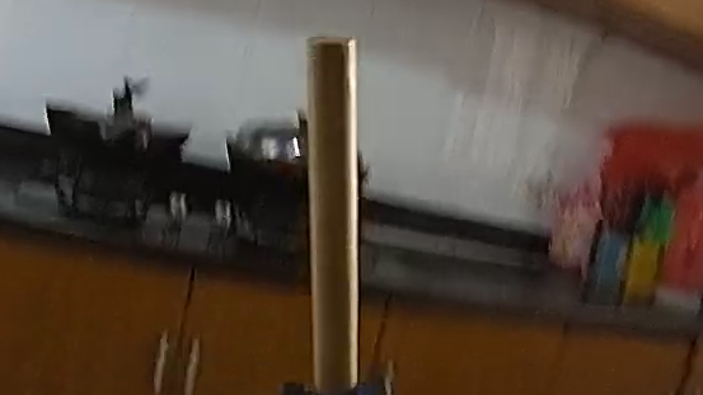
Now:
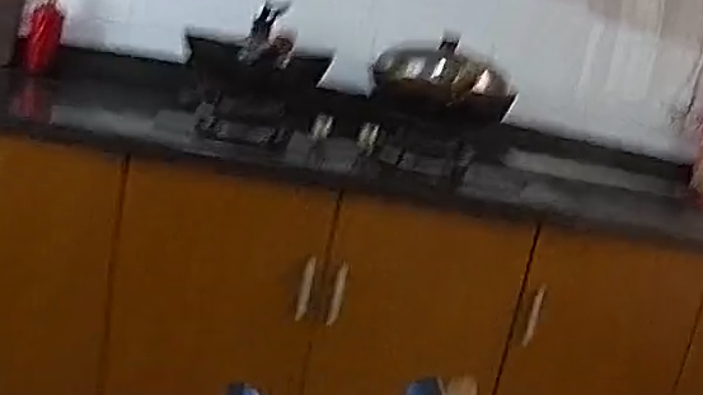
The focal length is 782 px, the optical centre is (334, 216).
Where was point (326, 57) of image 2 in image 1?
[182, 136]
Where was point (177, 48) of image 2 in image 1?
[40, 120]
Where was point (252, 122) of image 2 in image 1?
[110, 197]
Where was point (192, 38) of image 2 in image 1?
[54, 112]
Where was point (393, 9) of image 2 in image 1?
[254, 83]
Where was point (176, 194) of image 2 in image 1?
[35, 270]
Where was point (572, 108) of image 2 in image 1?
[430, 182]
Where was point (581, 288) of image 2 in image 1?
[432, 362]
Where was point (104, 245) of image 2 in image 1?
out of view
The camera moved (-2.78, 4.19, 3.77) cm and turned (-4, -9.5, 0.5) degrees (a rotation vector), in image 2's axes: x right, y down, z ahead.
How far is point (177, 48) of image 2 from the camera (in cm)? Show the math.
Match in image 1: (40, 120)
Lens distortion: too large to triangulate
Depth: about 184.4 cm
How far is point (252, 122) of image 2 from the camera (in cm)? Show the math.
Match in image 1: (110, 197)
Lens distortion: small
Without the rotation = (110, 197) rotated by (4, 9.5, -0.5) degrees = (244, 145)
Disparity in y = 145 - 122 = 23 px
Pixels from centre = 145 - 216 = -71 px
Depth = (focal length * move down - pixels from centre * move ahead) / disparity = (782 * 4.19 - (-71) * 3.77) / 23 = (3276.58 - (-267.67)) / 23 = 3544.25 / 23 = 154.1 cm
